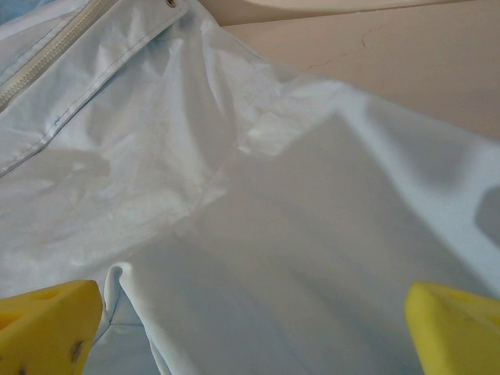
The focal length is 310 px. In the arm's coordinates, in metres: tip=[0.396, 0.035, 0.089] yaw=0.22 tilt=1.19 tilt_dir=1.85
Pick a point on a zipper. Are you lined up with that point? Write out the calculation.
Zipper: at (43, 58)
Going straight down, the gripper lands at: (272, 344)
Offset right in the picture ≈ -0.185 m
Offset up in the picture ≈ 0.222 m
Picture right, in the arm's axes = (cos(yaw), sin(yaw)) = (cos(0.22), sin(0.22)) = (0.976, 0.218)
Picture up, in the arm's axes = (-sin(yaw), cos(yaw)) = (-0.218, 0.976)
Move = offset right · picture right + offset up · picture up = -0.185 · (0.976, 0.218) + 0.222 · (-0.218, 0.976) = (-0.229, 0.176) m
Target = tip + move = (0.396, 0.035) + (-0.229, 0.176) = (0.167, 0.211) m
Distance to move = √((-0.229)² + 0.176²) = 0.289 m
Lined up (within 0.02 m)? 0.289 ≥ 0.02, so no
